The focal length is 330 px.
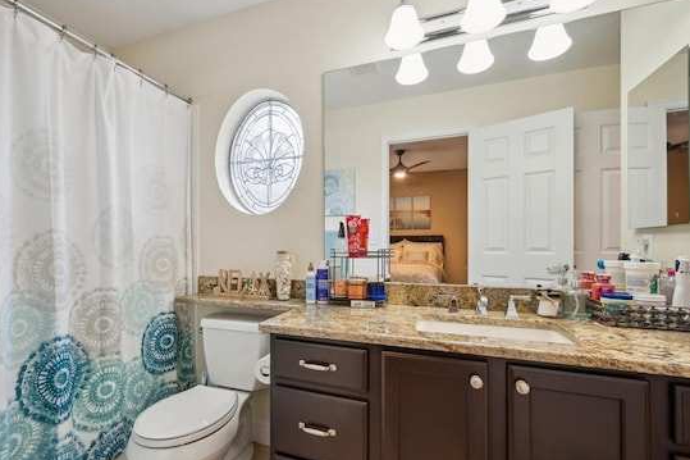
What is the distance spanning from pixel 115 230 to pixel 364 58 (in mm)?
1501

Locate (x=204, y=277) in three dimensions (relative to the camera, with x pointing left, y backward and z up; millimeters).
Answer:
(904, -2038, -304)

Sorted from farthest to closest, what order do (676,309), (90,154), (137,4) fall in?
(137,4)
(90,154)
(676,309)

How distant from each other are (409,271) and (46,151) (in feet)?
5.38

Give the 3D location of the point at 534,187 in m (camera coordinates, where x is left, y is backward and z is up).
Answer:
(-0.79, -1.48, 0.17)

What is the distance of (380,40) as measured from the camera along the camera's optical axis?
1.74m

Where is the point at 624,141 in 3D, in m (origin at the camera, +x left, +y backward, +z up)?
(-1.07, -1.40, 0.34)

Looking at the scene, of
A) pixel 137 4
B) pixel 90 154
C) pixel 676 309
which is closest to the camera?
pixel 676 309

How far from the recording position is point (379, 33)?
1740 millimetres

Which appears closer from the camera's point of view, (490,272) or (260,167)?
(490,272)

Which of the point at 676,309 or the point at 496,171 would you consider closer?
the point at 676,309

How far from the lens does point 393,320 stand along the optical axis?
4.29ft

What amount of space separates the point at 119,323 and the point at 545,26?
2350 mm

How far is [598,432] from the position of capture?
0.91 meters

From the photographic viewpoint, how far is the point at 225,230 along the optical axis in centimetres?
201

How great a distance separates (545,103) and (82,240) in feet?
6.88

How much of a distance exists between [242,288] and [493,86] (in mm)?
1636

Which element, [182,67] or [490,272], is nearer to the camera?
[490,272]

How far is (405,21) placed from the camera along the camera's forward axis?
1.56 metres

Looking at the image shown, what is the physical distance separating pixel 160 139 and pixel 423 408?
73.9 inches

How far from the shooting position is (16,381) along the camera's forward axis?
3.70 ft

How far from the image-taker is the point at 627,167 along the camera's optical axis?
1.39m

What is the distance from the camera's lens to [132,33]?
2180mm
